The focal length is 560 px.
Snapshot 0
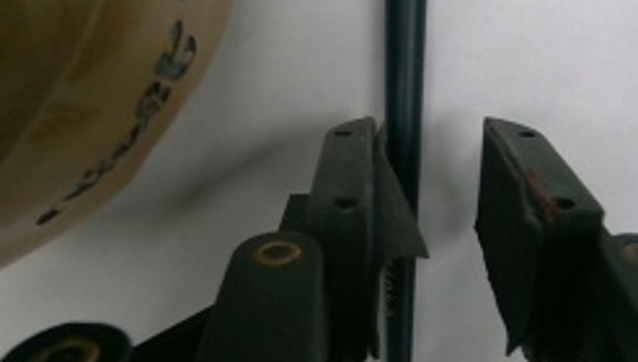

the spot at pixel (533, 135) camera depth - 8.5 cm.
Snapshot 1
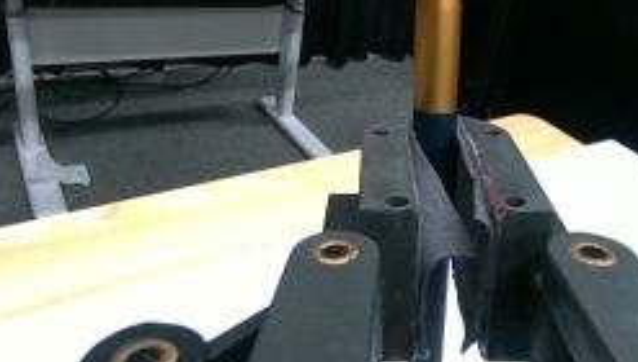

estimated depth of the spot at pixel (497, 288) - 7.9 cm.
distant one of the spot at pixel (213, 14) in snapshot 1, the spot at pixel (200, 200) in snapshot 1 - The spot at pixel (213, 14) in snapshot 1.
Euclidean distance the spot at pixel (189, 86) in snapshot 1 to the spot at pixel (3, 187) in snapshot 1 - 74.6 cm.
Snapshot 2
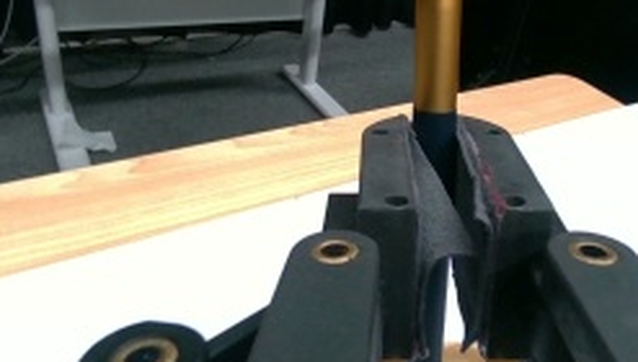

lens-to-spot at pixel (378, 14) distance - 229.6 cm.
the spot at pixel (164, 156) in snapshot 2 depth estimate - 38.8 cm.
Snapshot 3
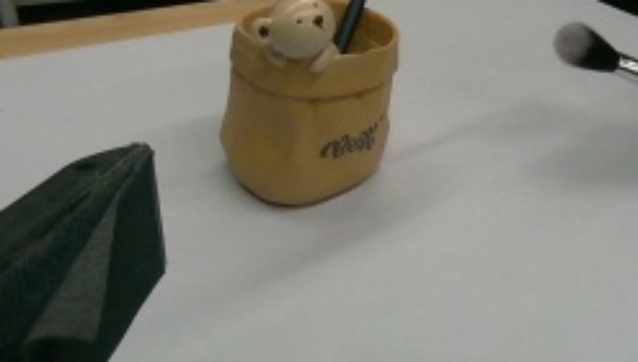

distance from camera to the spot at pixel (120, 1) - 173.4 cm.
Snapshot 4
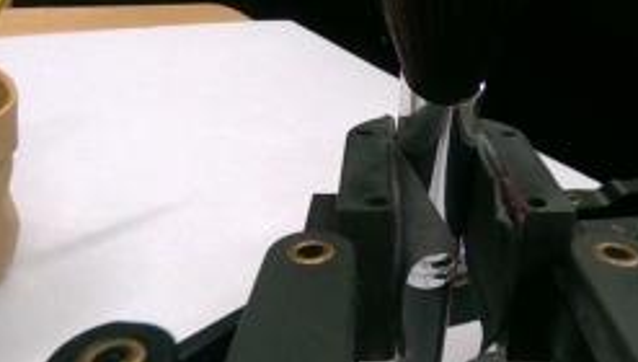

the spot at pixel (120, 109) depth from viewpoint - 36.8 cm.
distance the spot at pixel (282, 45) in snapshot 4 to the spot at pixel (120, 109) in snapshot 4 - 23.3 cm.
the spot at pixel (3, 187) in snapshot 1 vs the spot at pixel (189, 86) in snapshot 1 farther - The spot at pixel (189, 86) in snapshot 1.
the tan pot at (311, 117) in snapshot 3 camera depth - 24.5 cm.
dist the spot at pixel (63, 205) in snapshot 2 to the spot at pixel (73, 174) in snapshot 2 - 3.0 cm.
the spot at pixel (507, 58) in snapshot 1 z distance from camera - 142.7 cm.
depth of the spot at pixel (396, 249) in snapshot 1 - 7.9 cm.
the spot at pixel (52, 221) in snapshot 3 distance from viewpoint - 6.8 cm.
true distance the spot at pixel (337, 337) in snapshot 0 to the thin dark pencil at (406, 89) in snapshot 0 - 5.1 cm.
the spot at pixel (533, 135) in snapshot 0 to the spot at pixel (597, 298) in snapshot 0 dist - 2.9 cm.
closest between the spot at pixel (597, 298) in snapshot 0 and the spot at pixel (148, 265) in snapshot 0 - The spot at pixel (597, 298) in snapshot 0.
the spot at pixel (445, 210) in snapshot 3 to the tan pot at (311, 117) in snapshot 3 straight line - 8.7 cm.
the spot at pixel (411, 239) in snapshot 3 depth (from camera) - 26.3 cm.
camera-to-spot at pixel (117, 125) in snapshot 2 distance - 160.6 cm.
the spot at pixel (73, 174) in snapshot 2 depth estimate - 36.4 cm.
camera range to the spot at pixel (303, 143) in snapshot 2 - 41.9 cm.
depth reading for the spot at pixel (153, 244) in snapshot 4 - 27.4 cm.
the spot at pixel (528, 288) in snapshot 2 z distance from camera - 7.9 cm.
